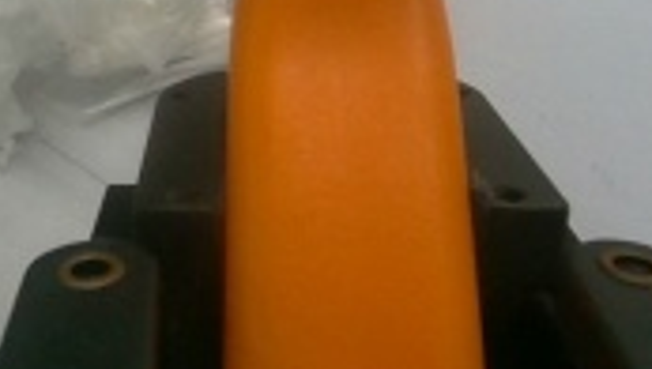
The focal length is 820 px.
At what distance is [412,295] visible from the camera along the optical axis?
7.2cm

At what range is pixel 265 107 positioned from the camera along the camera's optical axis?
8.0 centimetres

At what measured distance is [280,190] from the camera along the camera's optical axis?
0.076m

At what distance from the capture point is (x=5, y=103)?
233 mm

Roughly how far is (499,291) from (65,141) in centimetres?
19.5

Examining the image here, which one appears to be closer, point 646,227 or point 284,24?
point 284,24

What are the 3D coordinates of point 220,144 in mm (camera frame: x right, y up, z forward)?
(-11, 4, 87)

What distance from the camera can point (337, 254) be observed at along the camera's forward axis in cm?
7.3

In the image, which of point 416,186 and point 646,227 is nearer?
point 416,186

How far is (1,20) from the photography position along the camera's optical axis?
0.686ft

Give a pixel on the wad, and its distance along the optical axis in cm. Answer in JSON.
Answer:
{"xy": [24, 28], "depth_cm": 21.4}

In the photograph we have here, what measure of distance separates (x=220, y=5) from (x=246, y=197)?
194mm

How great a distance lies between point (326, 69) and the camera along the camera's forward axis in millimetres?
81

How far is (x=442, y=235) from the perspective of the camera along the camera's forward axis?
0.075m

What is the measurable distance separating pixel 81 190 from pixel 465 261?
0.602ft

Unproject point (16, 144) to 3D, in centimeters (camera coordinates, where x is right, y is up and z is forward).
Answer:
(-9.7, 1.2, 24.8)

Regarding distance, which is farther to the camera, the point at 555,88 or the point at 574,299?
the point at 555,88
